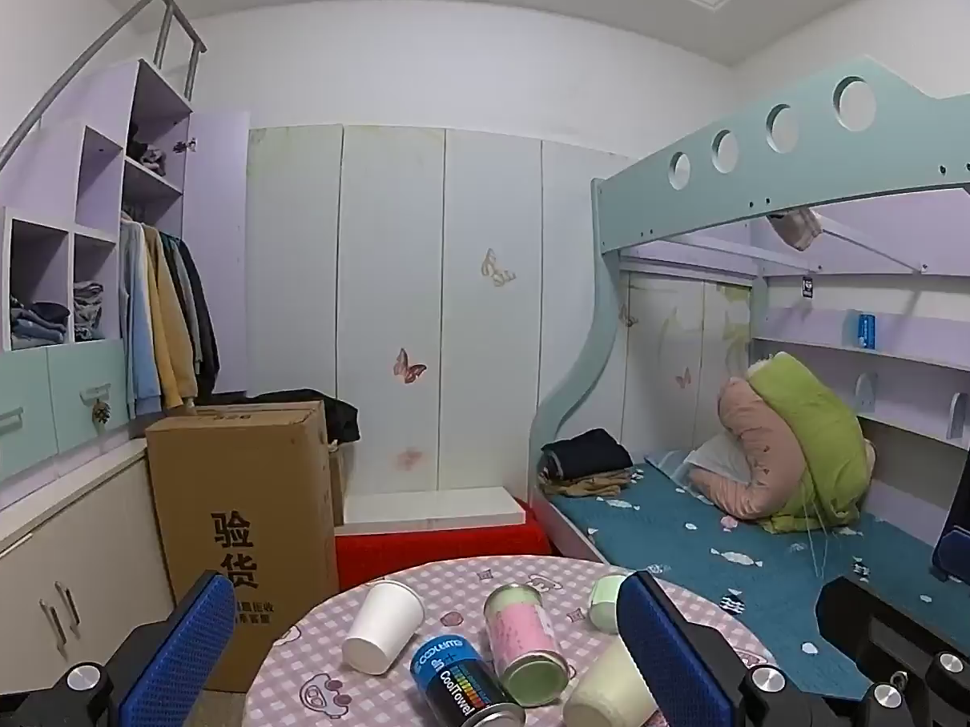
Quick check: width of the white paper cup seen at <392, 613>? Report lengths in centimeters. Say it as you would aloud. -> six centimetres
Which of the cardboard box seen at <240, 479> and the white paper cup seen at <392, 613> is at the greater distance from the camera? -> the cardboard box
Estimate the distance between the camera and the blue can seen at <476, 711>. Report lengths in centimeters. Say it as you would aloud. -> thirty-four centimetres
